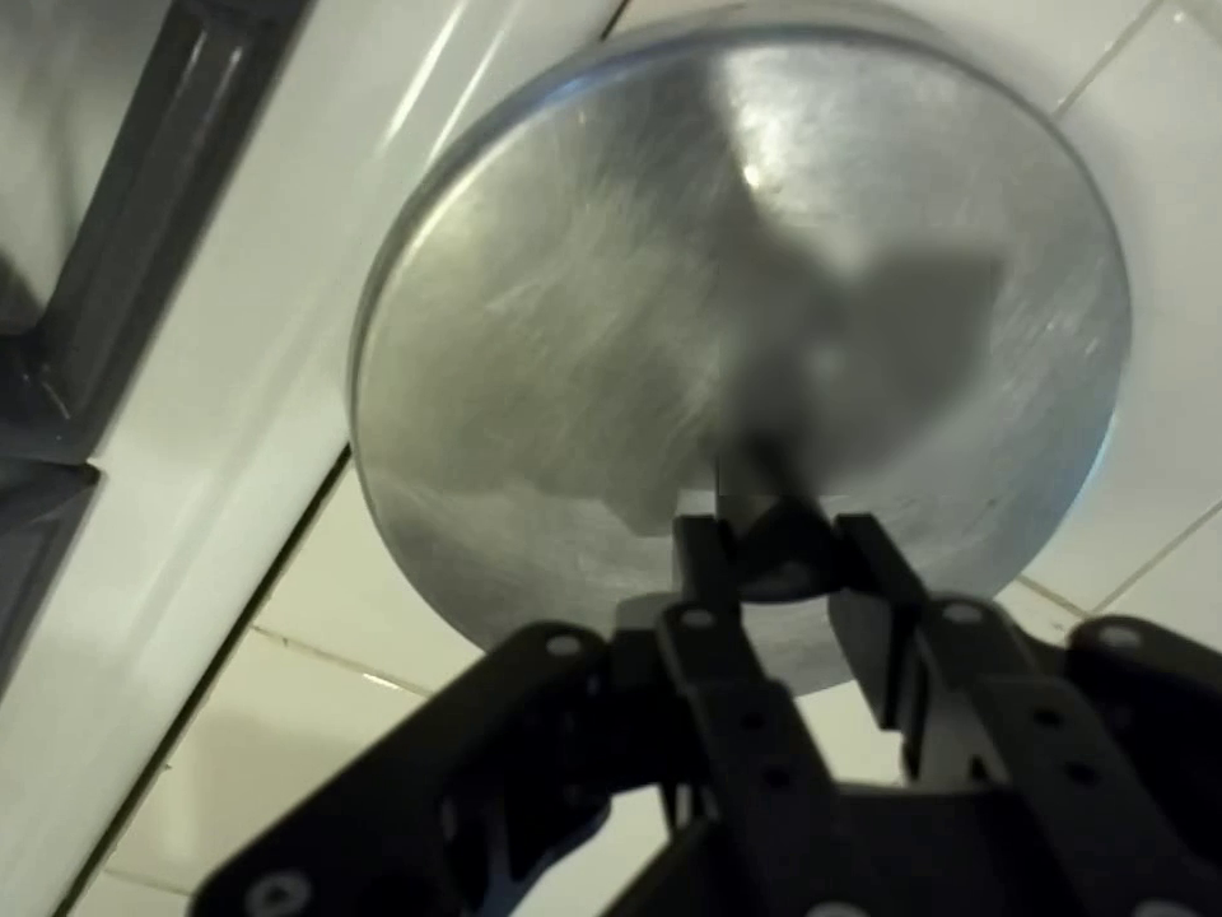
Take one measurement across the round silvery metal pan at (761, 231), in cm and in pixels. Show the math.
Physical size ~ 13.9 cm
Edge pixels: (352, 352), (1125, 274)
Size in the image = sqrt((1125 - 352)**2 + (352 - 274)**2) = 777 px
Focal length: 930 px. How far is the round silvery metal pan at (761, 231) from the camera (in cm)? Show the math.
Depth = focal length * physical size / size in the image = 930 * 13.9 / 777 = 16.6 cm
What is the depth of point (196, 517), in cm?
22.6
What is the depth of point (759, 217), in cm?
15.5
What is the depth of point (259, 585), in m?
0.244
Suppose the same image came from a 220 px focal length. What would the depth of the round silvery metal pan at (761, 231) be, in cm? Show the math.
Depth = focal length * physical size / size in the image = 220 * 13.9 / 777 = 3.9 cm
